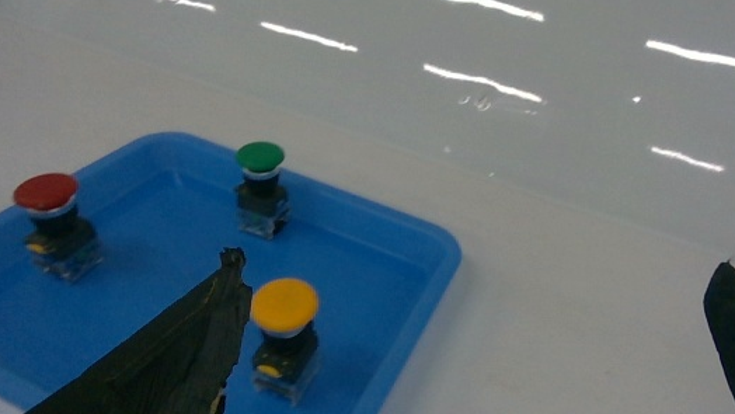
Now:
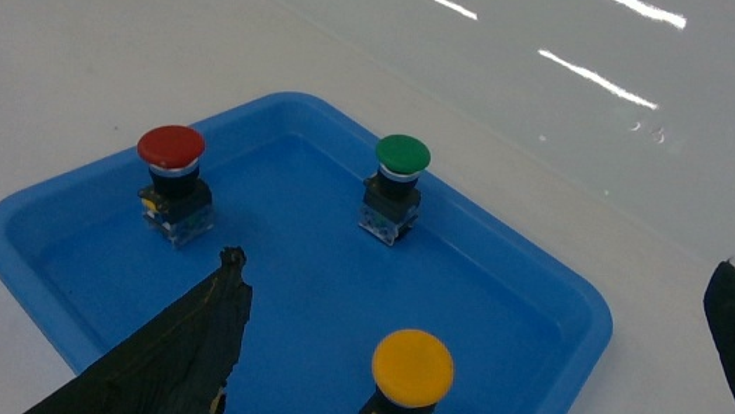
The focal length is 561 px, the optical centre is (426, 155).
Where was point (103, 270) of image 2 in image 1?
[2, 316]
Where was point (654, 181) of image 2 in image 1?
[491, 141]
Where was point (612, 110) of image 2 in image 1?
[444, 90]
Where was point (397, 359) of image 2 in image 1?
[271, 301]
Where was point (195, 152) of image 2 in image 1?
[70, 191]
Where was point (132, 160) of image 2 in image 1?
[12, 217]
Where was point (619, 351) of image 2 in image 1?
[477, 276]
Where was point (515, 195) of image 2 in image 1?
[378, 179]
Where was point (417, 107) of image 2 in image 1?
[281, 126]
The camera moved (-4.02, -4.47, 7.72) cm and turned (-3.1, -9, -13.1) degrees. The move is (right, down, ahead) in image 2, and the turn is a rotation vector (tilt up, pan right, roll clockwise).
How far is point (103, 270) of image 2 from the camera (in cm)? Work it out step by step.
Match in image 1: (2, 316)
Lens distortion: small
With the camera's turn undone = (2, 316) rotated by (3.1, 9, 13.1) degrees = (111, 190)
Parallax in y = 190 − 270 = -80 px
Pixels from centre = 190 − 155 = 35 px
Depth = (focal length × move down − pixels from centre × move ahead) ÷ parallax = (561 × (-4.47) − 35 × 7.72) ÷ (-80) = (-2507.67 − 270.2) ÷ (-80) = -2777.87 ÷ (-80) = 34.7 cm
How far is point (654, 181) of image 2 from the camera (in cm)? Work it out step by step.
Match in image 1: (491, 141)
Lens distortion: small
With the camera's turn undone = (491, 141) rotated by (3.1, 9, 13.1) degrees = (587, 136)
Parallax in x = 587 − 654 = -67 px
Pixels from centre = 587 − 426 = 161 px
Depth = (focal length × move right − pixels from centre × move ahead) ÷ parallax = (561 × (-4.02) − 161 × 7.72) ÷ (-67) = (-2255.22 − 1242.92) ÷ (-67) = -3498.14 ÷ (-67) = 52.2 cm
